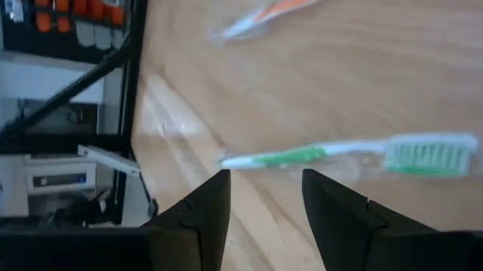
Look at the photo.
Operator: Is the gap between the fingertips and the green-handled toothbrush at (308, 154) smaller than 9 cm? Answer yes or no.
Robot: yes
